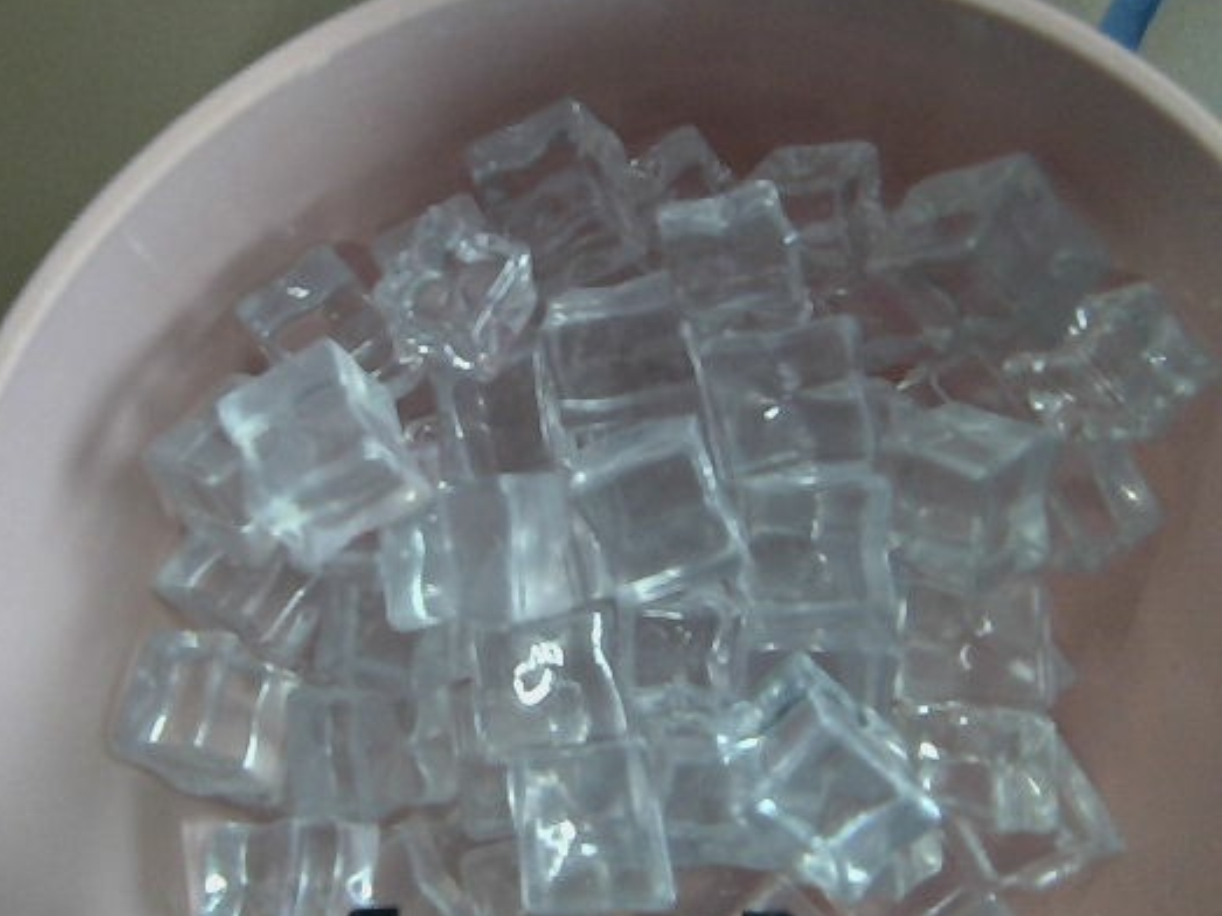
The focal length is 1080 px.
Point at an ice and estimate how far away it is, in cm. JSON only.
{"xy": [202, 718], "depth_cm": 18.5}
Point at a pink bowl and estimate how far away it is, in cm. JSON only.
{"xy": [758, 36], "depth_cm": 14.5}
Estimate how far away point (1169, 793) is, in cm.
17.9
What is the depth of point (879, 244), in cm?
17.2
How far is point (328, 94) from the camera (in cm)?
13.2
